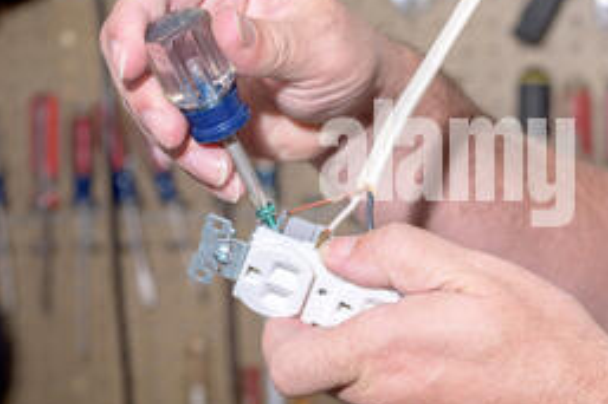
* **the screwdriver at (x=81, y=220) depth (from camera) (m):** 1.23
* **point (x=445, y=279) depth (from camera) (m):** 0.64
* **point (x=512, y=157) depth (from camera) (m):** 0.85
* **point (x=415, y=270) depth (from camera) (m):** 0.64
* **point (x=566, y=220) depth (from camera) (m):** 0.85
